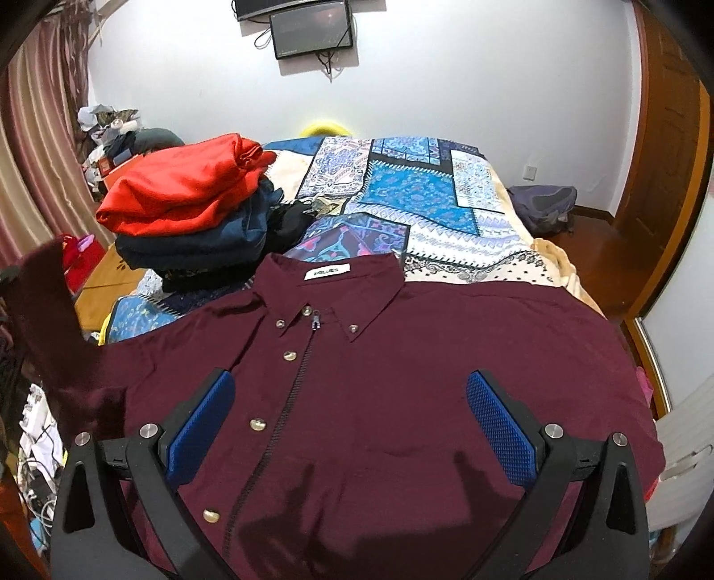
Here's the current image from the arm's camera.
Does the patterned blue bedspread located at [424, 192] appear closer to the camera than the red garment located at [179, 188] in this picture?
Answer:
No
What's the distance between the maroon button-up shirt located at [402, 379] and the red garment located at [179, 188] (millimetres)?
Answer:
The distance is about 336 millimetres.
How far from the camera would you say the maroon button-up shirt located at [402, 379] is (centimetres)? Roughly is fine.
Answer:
I'd estimate 23 centimetres.
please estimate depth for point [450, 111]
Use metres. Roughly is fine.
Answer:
Estimated at 1.15 metres.
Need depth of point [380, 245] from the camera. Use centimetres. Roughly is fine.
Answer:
I'd say 42 centimetres.
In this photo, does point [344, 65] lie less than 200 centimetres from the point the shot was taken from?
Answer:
Yes
